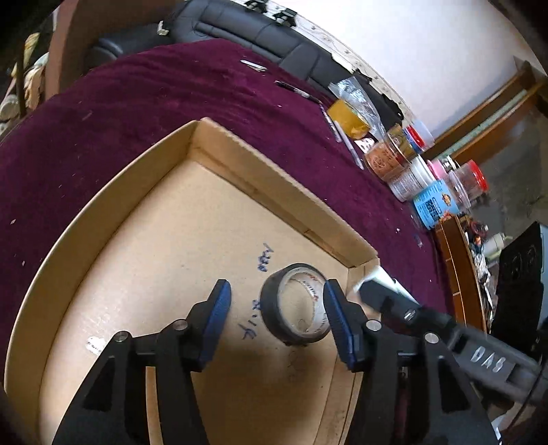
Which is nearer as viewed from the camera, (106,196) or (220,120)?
(106,196)

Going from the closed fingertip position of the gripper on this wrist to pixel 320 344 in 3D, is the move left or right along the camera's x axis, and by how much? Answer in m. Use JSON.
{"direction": "right", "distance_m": 0.036}

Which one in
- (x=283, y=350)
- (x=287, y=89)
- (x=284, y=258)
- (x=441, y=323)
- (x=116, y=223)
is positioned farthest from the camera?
(x=287, y=89)

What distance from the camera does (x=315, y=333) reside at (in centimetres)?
13.1

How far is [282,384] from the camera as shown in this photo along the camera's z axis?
0.114 m

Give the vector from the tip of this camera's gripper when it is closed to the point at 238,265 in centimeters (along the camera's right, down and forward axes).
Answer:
(-2.4, -1.2, 0.8)

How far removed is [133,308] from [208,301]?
0.045 metres

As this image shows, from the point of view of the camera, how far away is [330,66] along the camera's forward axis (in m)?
0.960

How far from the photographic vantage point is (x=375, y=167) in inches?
15.02

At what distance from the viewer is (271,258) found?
0.156 m

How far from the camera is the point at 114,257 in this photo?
0.307 ft

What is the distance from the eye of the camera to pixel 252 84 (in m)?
0.280

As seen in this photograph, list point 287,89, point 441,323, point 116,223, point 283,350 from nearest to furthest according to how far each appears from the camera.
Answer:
point 441,323 → point 116,223 → point 283,350 → point 287,89

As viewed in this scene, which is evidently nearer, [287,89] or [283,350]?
[283,350]

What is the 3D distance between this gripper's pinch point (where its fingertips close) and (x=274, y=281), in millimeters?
5

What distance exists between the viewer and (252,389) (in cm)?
10.3

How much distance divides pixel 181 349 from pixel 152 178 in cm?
10.4

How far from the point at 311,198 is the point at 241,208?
0.055m

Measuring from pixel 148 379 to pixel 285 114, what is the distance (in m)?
0.346

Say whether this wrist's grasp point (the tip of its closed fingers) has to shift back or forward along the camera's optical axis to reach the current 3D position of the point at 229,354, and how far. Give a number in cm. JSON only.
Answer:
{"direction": "back", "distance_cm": 2.3}

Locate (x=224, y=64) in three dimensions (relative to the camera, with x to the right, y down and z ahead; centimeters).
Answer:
(-8.7, -28.6, 26.9)

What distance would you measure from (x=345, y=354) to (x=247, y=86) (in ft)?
1.130

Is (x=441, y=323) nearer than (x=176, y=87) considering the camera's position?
Yes

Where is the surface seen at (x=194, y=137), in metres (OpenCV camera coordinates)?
(-0.061, -0.071, 0.139)

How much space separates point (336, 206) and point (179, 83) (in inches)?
9.70

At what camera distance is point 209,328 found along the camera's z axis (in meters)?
0.078

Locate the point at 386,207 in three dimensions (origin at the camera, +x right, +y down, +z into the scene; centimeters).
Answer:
(21.2, -4.6, 35.8)
